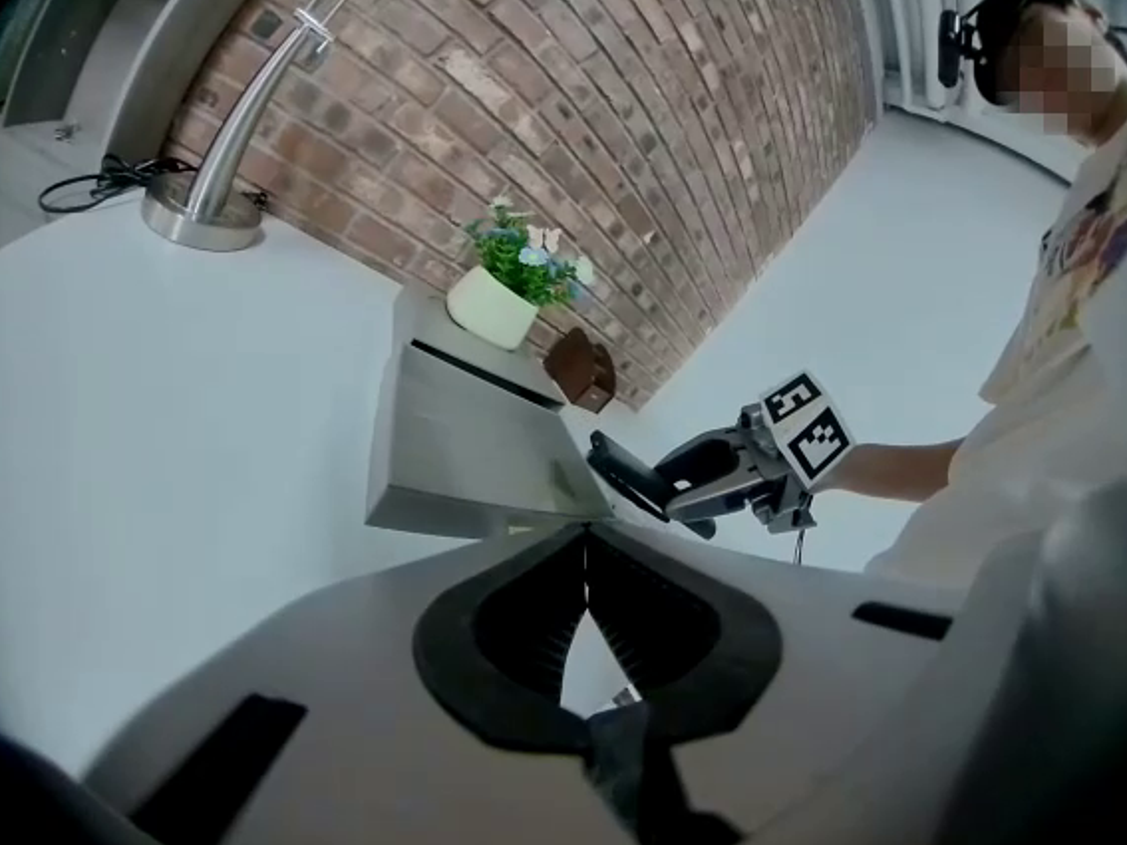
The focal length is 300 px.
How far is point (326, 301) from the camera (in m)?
0.281
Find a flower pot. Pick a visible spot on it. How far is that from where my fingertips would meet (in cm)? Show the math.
Where the fingertips would meet: at (602, 519), depth ≈ 11.0 cm
Flower pot: at (482, 307), depth ≈ 38.4 cm
Ahead = object depth − fingertip depth = 38.4 − 11.0 = 27.4 cm
Right of the fingertips ≈ -14.0 cm
Down from the fingertips ≈ -15.1 cm
Distance = √(ahead² + right² + down²) = √(27.4² + (-14.0)² + (-15.1)²) = 34.3 cm
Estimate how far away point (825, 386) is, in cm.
77.9
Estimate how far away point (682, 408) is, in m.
1.048
